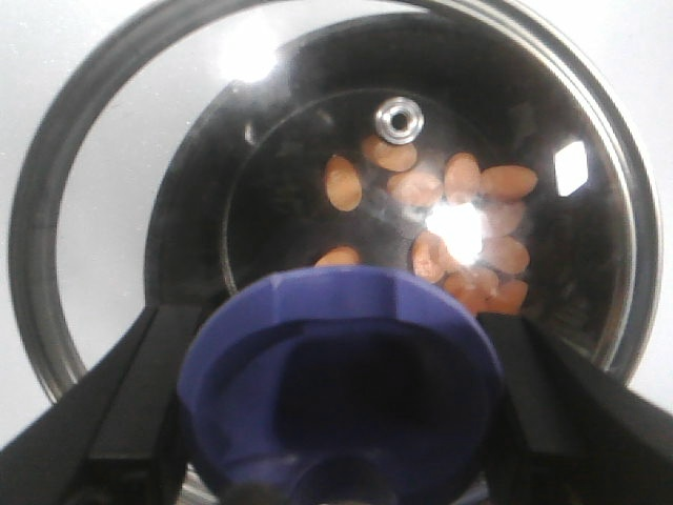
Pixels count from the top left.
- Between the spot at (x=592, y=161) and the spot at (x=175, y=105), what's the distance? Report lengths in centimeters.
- ~17.8 cm.
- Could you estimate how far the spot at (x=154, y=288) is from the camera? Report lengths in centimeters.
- ~25.1 cm.
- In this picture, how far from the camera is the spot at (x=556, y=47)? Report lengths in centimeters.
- ~13.8 cm.
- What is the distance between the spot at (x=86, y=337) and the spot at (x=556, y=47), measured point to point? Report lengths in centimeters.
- ~23.5 cm.
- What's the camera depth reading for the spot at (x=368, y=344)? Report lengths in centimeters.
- ~8.6 cm.
